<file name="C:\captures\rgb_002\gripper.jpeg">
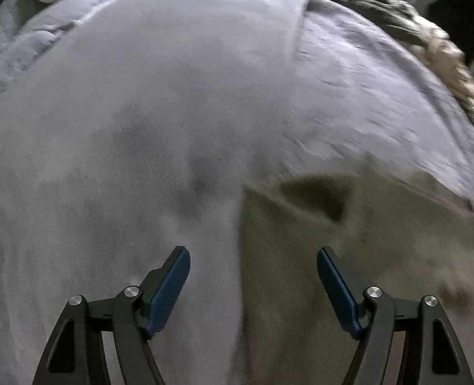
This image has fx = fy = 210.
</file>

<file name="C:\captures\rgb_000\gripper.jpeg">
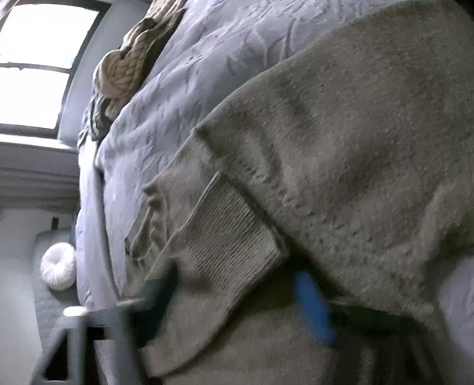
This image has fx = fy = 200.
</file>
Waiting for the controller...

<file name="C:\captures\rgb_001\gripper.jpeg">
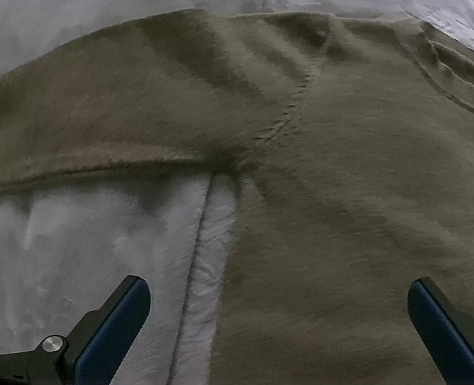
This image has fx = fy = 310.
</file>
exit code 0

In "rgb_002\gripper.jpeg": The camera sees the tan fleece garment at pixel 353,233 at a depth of 15 centimetres.
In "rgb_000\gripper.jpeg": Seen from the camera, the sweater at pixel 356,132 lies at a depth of 8 centimetres.
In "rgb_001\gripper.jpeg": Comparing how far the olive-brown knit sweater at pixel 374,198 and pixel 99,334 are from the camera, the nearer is pixel 99,334.
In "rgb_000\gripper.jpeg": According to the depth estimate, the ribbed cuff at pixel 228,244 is 13 centimetres from the camera.
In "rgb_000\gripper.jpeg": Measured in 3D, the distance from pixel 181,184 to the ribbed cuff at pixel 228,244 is 8 centimetres.
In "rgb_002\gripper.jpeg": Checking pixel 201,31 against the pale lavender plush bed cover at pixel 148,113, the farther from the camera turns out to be pixel 201,31.
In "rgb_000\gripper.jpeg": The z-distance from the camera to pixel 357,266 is 8 centimetres.
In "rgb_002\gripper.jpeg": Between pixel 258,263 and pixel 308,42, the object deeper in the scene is pixel 308,42.
